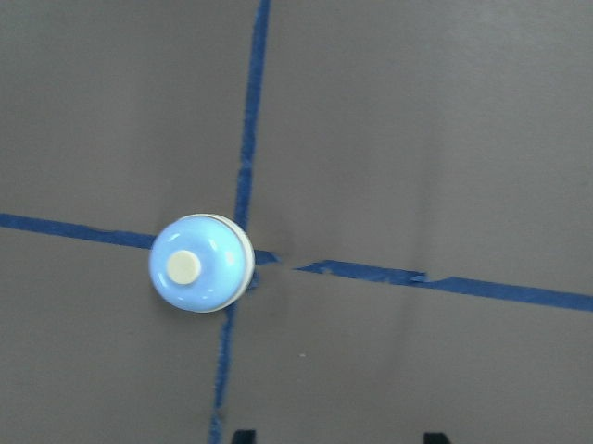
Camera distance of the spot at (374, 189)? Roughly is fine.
It's roughly 28 centimeters from the lens.
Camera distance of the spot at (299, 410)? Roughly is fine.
It's roughly 28 centimeters from the lens.
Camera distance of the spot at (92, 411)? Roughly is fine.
It's roughly 30 centimeters from the lens.
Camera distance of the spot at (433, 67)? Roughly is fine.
It's roughly 28 centimeters from the lens.
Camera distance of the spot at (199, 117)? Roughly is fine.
It's roughly 30 centimeters from the lens.
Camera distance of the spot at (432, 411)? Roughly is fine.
It's roughly 27 centimeters from the lens.
